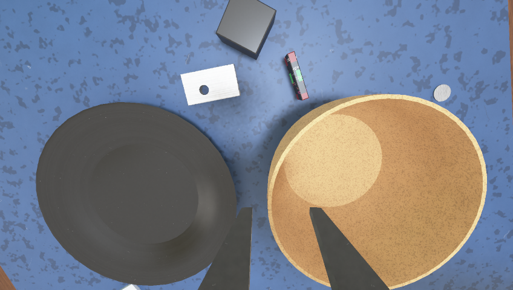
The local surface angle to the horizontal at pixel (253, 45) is 0°.
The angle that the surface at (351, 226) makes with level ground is 73°.
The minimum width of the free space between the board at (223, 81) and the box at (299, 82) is 6 centimetres.
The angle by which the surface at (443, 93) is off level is 0°.
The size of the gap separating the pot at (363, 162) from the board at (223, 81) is 7 centimetres.
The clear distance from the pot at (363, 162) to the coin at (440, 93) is 7 centimetres.
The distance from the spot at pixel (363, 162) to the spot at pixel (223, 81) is 20 centimetres.
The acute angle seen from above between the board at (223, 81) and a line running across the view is 11°.
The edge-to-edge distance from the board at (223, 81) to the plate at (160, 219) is 2 centimetres.
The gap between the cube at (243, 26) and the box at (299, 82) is 3 centimetres.
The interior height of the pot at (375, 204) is 11 centimetres.
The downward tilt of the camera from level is 76°.
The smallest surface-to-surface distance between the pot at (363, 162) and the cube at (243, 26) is 8 centimetres.
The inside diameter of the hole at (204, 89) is 1 centimetre.
